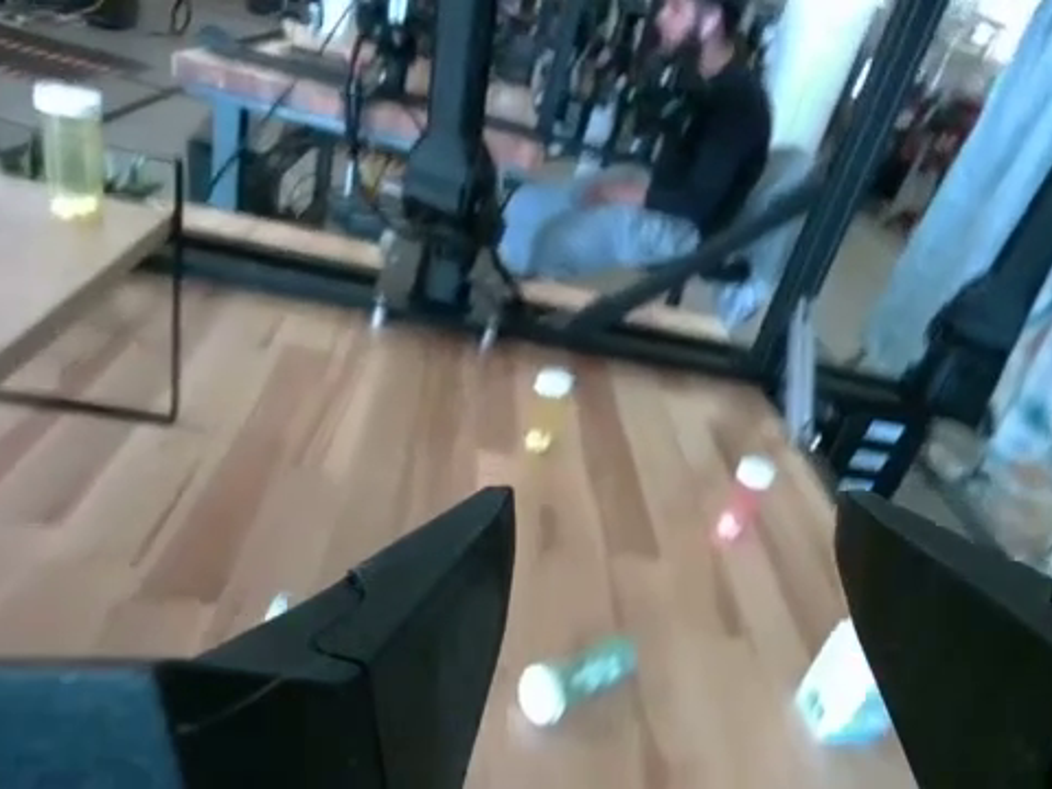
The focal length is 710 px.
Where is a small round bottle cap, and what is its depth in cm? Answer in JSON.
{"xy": [540, 682], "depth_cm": 36.5}
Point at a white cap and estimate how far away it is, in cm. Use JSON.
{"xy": [62, 99], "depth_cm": 34.4}
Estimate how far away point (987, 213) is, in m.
2.589
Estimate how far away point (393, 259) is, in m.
0.730
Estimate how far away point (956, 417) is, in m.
0.872
